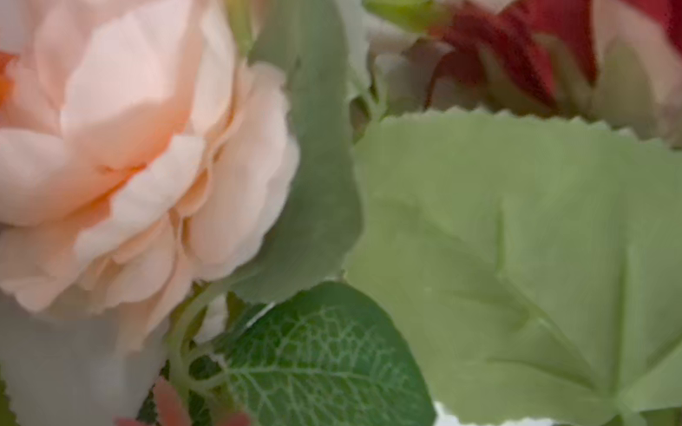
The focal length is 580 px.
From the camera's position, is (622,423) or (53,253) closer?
(53,253)

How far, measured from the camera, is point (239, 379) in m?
0.088

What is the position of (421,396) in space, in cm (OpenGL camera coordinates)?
(1.3, -3.1, -10.6)

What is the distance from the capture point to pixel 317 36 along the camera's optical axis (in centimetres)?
8.5

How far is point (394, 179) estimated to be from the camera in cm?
12.4

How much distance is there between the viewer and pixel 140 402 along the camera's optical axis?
12.4cm

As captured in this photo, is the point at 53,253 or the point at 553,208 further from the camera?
the point at 553,208

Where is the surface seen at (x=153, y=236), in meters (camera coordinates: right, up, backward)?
(-0.030, -0.003, -0.089)

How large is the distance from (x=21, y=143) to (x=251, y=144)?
0.034 metres

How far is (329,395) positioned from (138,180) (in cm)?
4.3

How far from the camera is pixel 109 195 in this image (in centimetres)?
8.7

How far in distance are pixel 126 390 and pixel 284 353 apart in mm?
52

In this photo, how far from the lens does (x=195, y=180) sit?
0.291ft

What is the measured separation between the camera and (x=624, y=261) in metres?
0.127

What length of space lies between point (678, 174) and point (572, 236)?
19mm

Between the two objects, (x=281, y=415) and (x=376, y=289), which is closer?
(x=281, y=415)

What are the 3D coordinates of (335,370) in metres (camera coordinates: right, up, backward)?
(-0.001, -0.024, -0.095)

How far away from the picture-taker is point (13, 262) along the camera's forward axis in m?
0.090

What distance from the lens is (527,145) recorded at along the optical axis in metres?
0.120

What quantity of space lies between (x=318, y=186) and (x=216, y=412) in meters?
0.040
